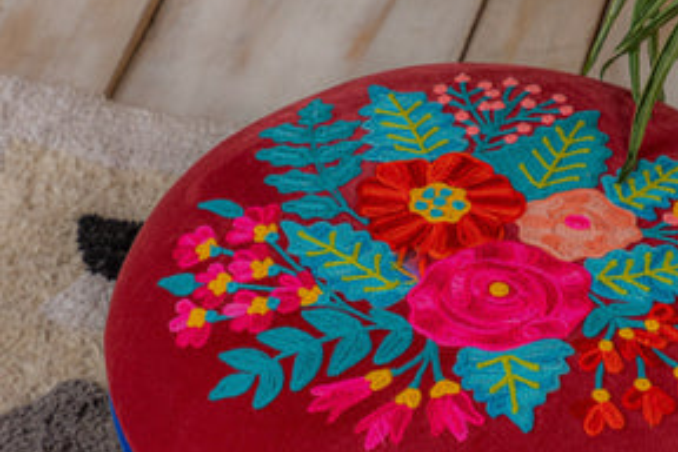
depth from camera for the embroidered teal leaf at (349, 262)
In meters, please.
Answer: 1.24
depth from camera for the embroidered pink flower at (500, 297)
In meters, please.
Answer: 1.21
depth from camera for the embroidered orange flower at (439, 203)
In meters, please.
Answer: 1.28
depth from camera for the embroidered green leaf at (648, 274)
In meters, please.
Answer: 1.22
Real size comparison: the embroidered pink flower at (500, 297) versus the embroidered teal leaf at (349, 262). Which is bigger?
Answer: embroidered pink flower
